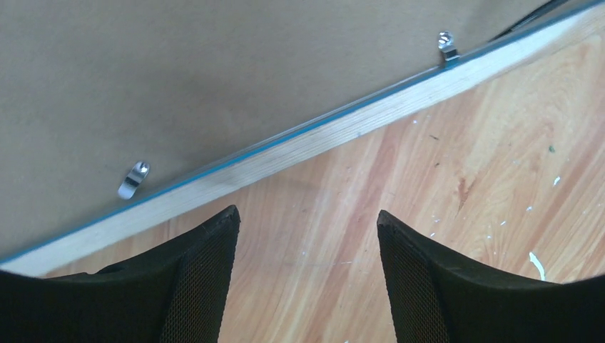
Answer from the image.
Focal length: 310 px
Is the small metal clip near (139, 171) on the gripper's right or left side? left
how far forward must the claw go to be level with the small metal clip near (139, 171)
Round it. 3 cm
